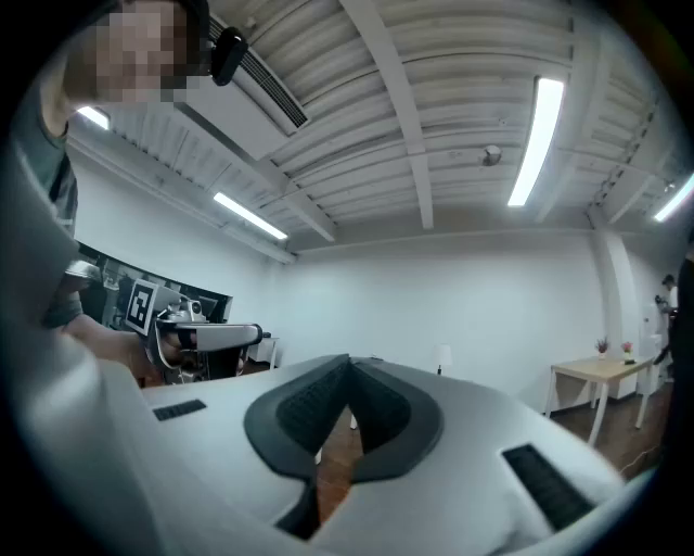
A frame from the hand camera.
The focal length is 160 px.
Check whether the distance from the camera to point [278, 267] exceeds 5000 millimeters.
nope
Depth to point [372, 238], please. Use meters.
2.634 meters
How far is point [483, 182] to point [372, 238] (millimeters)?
1754 millimeters
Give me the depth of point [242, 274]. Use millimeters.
3312 millimeters
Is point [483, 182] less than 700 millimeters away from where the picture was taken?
nope
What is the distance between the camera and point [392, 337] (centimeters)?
218.0 centimeters
